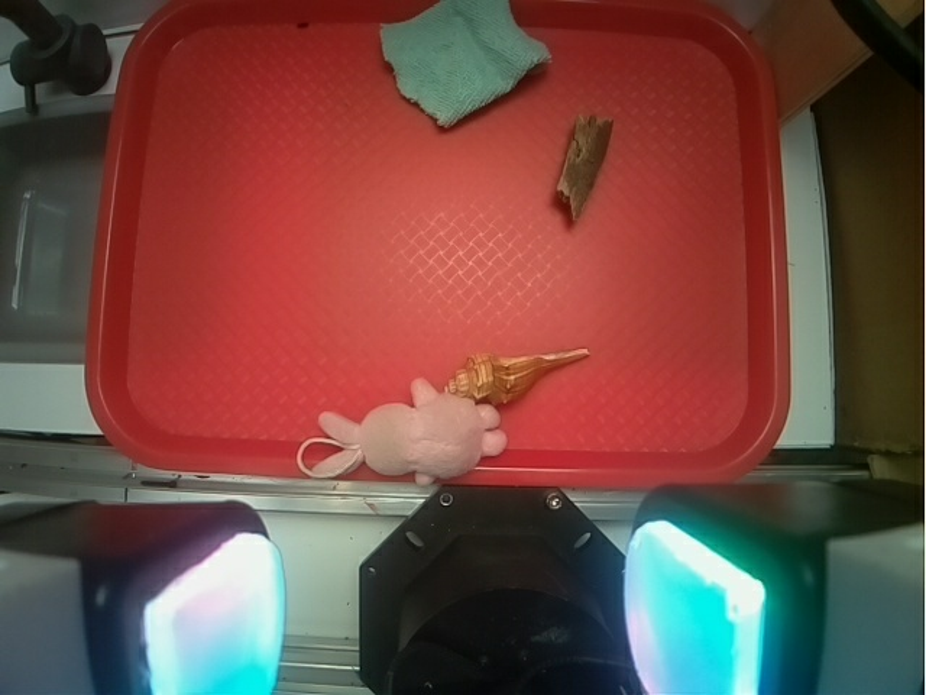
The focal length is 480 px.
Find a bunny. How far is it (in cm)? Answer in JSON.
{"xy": [431, 440], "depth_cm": 24.8}
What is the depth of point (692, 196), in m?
0.288
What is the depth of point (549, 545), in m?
0.255
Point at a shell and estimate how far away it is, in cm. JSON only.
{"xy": [497, 380], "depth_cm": 25.7}
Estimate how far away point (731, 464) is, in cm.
26.5
